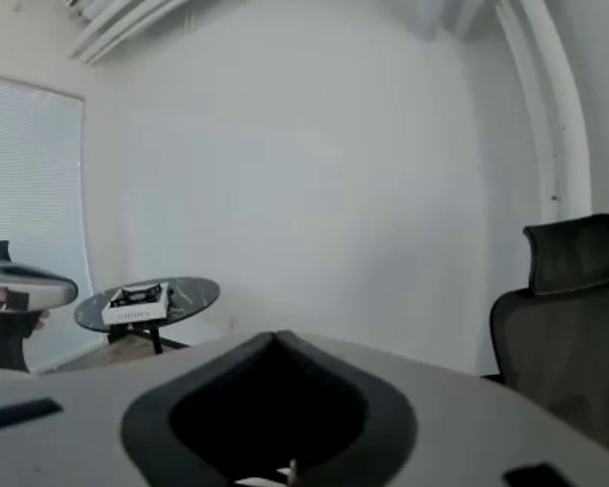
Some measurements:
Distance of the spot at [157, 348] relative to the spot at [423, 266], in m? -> ~1.564 metres
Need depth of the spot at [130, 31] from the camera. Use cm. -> ~123.1 centimetres
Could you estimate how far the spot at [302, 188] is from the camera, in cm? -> ~138.6 centimetres
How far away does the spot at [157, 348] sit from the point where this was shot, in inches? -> ~48.4 inches
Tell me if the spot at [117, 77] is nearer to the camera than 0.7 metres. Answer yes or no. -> no
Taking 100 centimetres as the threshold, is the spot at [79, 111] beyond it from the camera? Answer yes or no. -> yes
